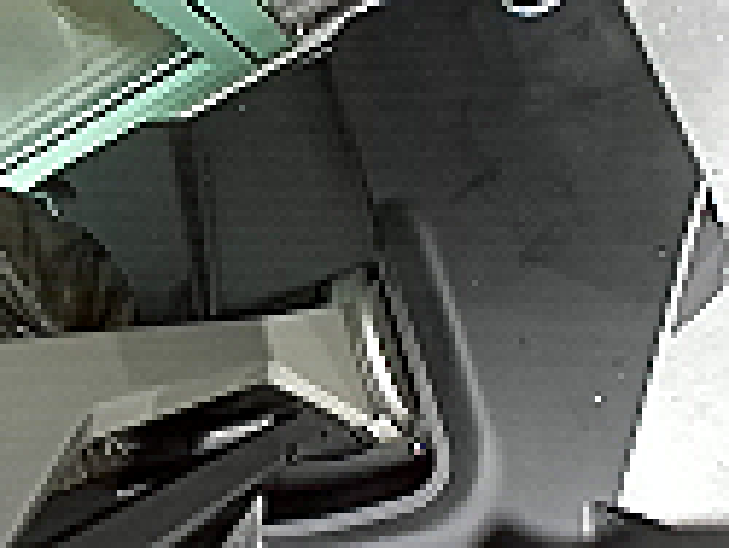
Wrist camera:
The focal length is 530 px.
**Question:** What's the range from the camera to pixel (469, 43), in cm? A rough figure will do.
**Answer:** The camera is 43 centimeters from pixel (469, 43).

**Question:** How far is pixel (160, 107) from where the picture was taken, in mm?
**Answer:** Maybe 843 millimeters.

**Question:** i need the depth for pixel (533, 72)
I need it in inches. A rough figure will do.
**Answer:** 16 inches, roughly.

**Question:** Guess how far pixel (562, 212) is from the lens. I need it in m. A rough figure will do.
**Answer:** Close to 0.38 meters.

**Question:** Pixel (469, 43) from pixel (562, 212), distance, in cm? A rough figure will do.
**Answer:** The distance is about 16 centimeters.

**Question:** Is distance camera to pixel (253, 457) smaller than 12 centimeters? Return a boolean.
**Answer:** false

